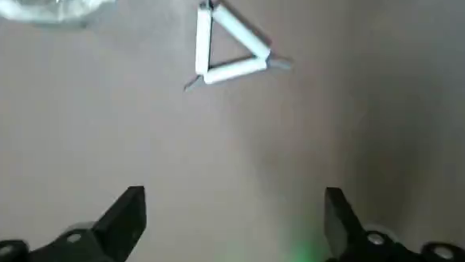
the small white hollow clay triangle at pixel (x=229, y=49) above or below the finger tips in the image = Above
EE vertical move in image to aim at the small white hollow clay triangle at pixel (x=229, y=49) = Up
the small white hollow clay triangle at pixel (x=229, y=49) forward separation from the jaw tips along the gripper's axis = 12 centimetres
